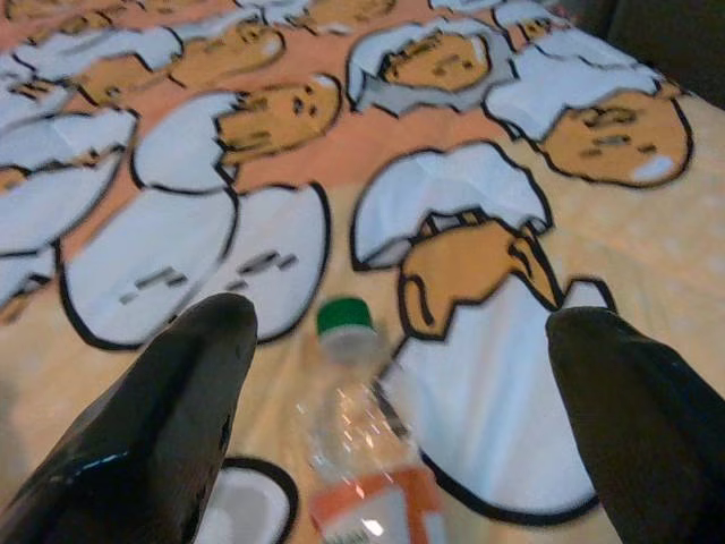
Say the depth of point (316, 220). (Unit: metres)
Around 0.298 m.

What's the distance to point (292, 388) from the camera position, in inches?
Around 8.6 in.

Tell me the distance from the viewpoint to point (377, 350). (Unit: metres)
Around 0.231 m.

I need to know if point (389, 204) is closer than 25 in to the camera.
Yep.

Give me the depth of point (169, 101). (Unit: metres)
Around 0.419 m.

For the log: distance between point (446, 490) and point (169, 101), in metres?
Around 0.396 m.

